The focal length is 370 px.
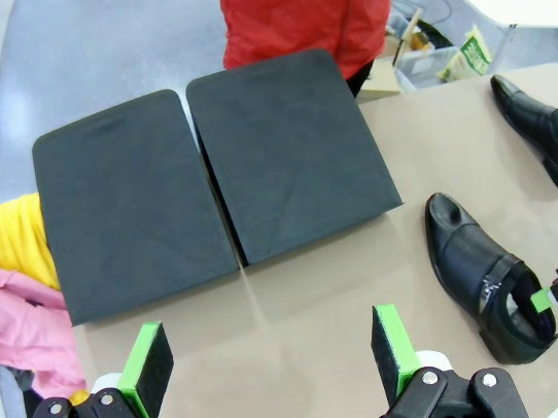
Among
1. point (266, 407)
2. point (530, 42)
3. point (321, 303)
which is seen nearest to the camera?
point (266, 407)

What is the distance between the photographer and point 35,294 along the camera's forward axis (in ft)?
2.17

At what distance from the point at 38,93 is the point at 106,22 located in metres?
0.75

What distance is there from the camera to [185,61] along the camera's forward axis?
204.4 centimetres

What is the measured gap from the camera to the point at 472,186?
1.830 feet

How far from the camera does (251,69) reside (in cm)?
48.4

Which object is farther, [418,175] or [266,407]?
[418,175]

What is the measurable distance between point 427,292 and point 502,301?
111mm

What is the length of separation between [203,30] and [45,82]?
1073 mm

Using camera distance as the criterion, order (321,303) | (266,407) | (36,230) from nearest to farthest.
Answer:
1. (266,407)
2. (321,303)
3. (36,230)

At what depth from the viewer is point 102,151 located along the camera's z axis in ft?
1.42

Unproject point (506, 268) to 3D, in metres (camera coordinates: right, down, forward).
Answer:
(0.285, 0.072, 0.405)

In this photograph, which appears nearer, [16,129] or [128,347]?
[128,347]

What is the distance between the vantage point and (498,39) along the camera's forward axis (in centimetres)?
223.9

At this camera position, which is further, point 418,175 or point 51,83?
point 51,83

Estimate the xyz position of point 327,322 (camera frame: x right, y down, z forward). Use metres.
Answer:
(0.063, 0.144, 0.459)

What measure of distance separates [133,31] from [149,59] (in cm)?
37.9

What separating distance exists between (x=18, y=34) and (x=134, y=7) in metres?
1.03

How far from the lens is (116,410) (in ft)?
0.28

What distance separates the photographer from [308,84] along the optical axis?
490 millimetres

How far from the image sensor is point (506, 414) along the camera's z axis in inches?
2.84

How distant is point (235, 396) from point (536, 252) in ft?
1.68

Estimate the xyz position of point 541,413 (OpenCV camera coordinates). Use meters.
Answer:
(0.393, 0.298, 0.395)
